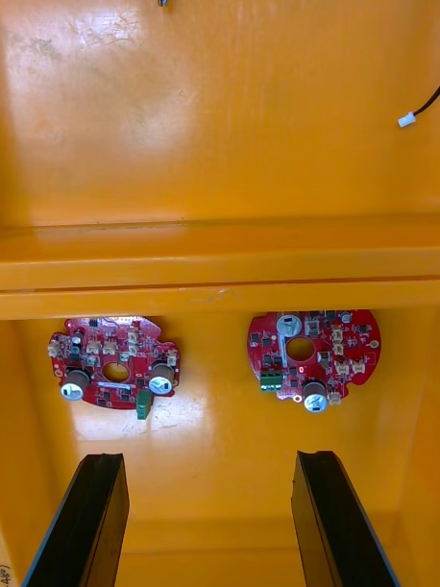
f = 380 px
**Question:** Please tell me whether the spot at (x=15, y=137) or the spot at (x=413, y=494) is farther from the camera. Reply in plain English.
**Answer:** The spot at (x=413, y=494), it's more distant.

**Question:** Tell me if the spot at (x=400, y=80) is farther away than the spot at (x=378, y=336).
**Answer:** no

**Question:** Next: the spot at (x=279, y=156) or the spot at (x=205, y=565), which is closer to the camera? Reply in plain English.
**Answer:** The spot at (x=279, y=156), it seems.

**Question:** Tell me the distance from the camera to the spot at (x=278, y=4). No need to be exact. Reply in plain English.
**Answer:** Somewhere near 8 inches.

